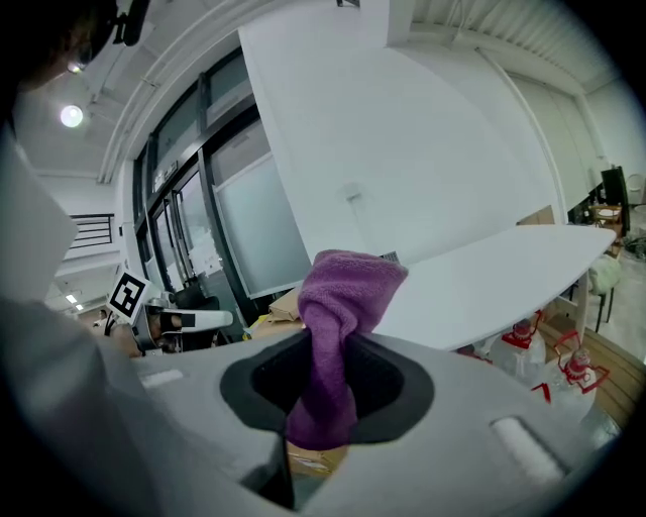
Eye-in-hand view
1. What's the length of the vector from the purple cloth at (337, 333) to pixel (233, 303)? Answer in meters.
1.78 m
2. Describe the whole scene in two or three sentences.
A gripper with dark fingers holds a fuzzy purple cloth in the middle of a wide fisheye view. Behind it are a white wall, a white tabletop and dark-framed glass windows or doors on the left. Clear containers with red tops sit at the lower right, and a black-and-white square marker is visible on the left.
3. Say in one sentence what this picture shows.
A fisheye view of a gripper with dark fingers holding a purple cloth in a bright white room, near a white tabletop.
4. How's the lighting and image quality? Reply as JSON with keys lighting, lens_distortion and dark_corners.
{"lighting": "bright indoor", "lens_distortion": "strong fisheye", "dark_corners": true}
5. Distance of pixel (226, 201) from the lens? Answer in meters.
1.43 m
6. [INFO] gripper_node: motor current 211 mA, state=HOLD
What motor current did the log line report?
211 mA
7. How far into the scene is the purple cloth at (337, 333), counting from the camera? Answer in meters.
0.09 m
